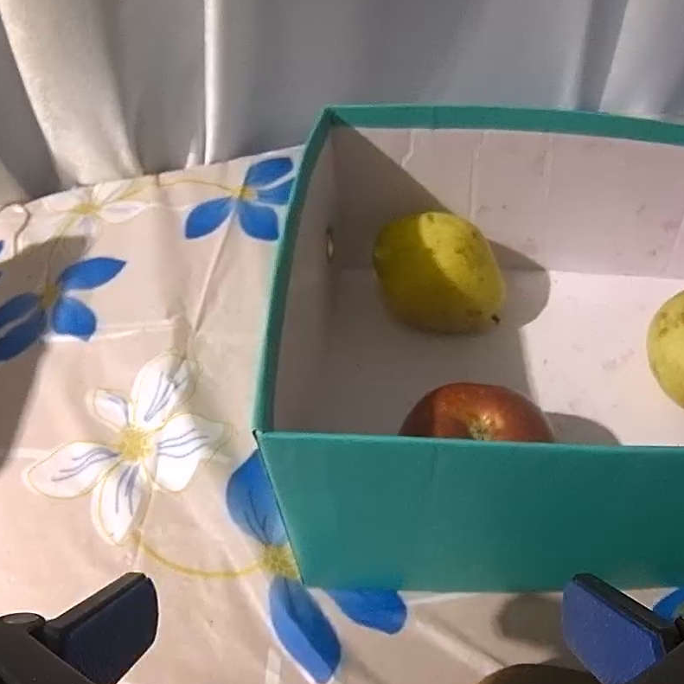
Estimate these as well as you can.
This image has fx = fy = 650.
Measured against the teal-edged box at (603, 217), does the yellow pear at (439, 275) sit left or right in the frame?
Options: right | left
left

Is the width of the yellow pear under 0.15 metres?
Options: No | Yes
Yes

